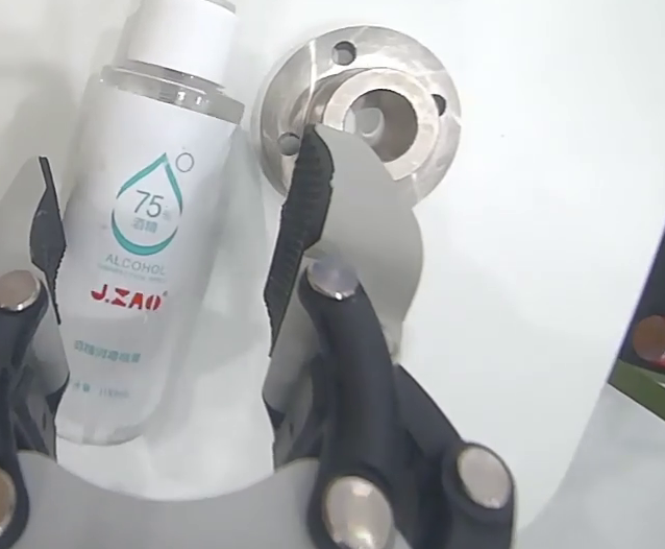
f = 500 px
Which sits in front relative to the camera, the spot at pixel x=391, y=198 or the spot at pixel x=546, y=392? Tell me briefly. Should be the spot at pixel x=391, y=198.
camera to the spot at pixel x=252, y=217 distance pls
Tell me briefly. The depth is 6.1 inches.
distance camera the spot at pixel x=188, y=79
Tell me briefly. Somewhere near 4.2 inches.
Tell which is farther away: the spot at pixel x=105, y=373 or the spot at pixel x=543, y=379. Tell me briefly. That would be the spot at pixel x=543, y=379.
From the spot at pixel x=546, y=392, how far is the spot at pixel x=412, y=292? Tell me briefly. About 4.4 inches, straight-line.
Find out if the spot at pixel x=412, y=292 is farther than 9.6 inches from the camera no
